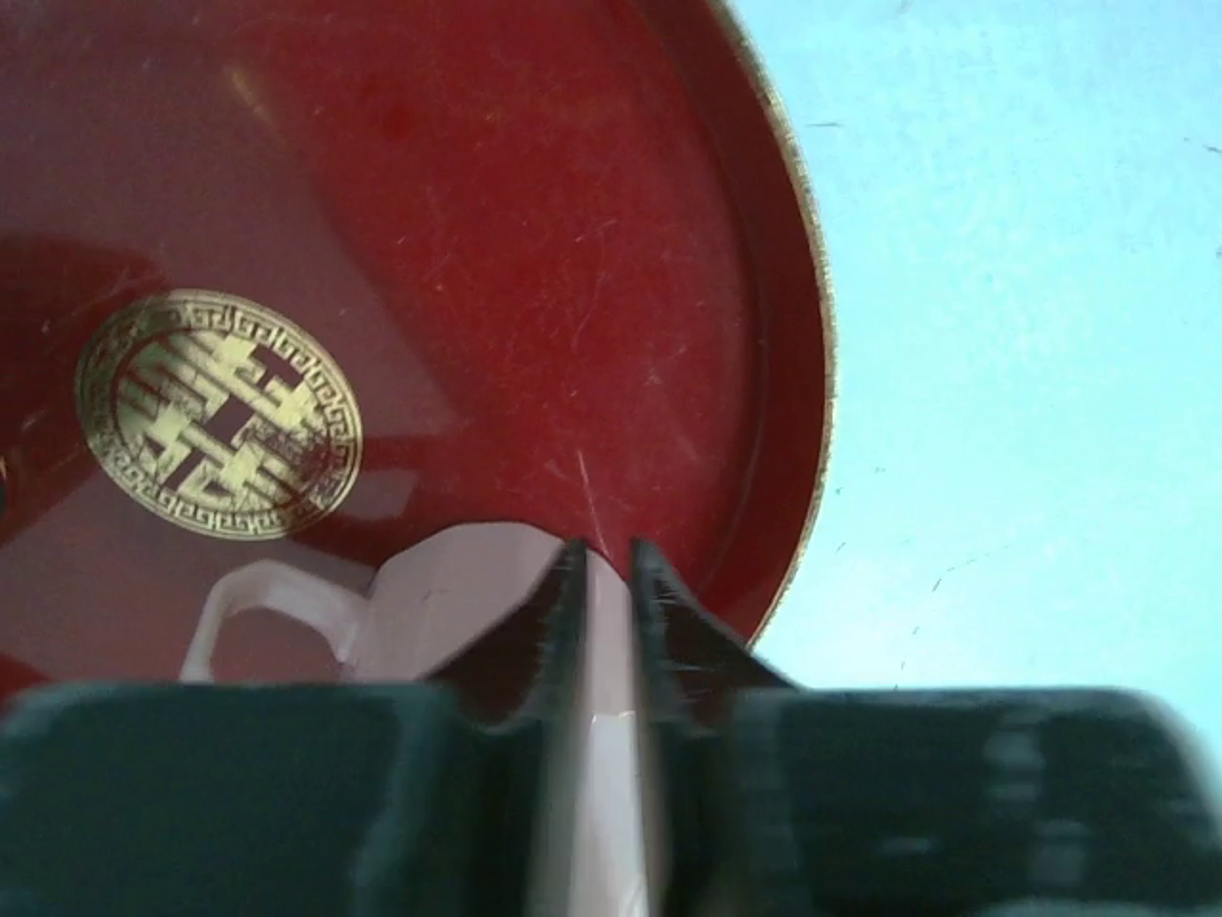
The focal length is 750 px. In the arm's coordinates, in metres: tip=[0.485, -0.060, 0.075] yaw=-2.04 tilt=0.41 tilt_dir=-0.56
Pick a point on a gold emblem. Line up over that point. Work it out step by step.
Gold emblem: at (216, 413)
Spot straight below the gripper: (603, 433)
Offset right in the image ~ -0.099 m
Offset up in the image ~ 0.009 m
Image right, in the arm's axes = (cos(yaw), sin(yaw)) = (cos(-2.04), sin(-2.04)) = (-0.452, -0.892)
Image up, in the arm's axes = (-sin(yaw), cos(yaw)) = (0.892, -0.452)
Move = offset right * image right + offset up * image up = -0.099 * (-0.452, -0.892) + 0.009 * (0.892, -0.452) = (0.053, 0.084) m
Target = tip + move = (0.485, -0.060) + (0.053, 0.084) = (0.538, 0.024) m
Distance to move = sqrt(0.053**2 + 0.084**2) = 0.099 m
Lined up to begin with (within 0.02 m)? 0.099 >= 0.02, so no
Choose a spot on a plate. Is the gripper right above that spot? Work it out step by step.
Plate: at (573, 249)
Spot straight below the gripper: (603, 433)
Offset right in the image ~ -0.006 m
Offset up in the image ~ 0.049 m
Image right, in the arm's axes = (cos(yaw), sin(yaw)) = (cos(-2.04), sin(-2.04)) = (-0.452, -0.892)
Image up, in the arm's axes = (-sin(yaw), cos(yaw)) = (0.892, -0.452)
Move = offset right * image right + offset up * image up = -0.006 * (-0.452, -0.892) + 0.049 * (0.892, -0.452) = (0.046, -0.017) m
Target = tip + move = (0.485, -0.060) + (0.046, -0.017) = (0.531, -0.077) m
Distance to move = sqrt(0.046**2 + (-0.017)**2) = 0.049 m
Lined up (within 0.02 m)? 0.049 >= 0.02, so no
